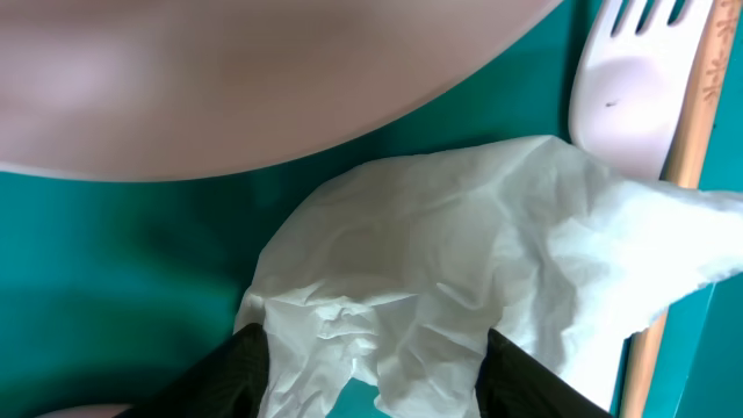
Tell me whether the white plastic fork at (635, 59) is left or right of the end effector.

right

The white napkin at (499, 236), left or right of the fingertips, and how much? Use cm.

3.0 centimetres to the right

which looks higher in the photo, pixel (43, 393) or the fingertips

the fingertips

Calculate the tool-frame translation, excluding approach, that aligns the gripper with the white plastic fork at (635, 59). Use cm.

5.5 centimetres to the right, then 6.6 centimetres up

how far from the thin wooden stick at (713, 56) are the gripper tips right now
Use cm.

about 9.9 centimetres

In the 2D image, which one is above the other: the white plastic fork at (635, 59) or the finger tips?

the white plastic fork at (635, 59)

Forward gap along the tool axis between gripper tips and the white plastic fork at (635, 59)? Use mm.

about 12 millimetres

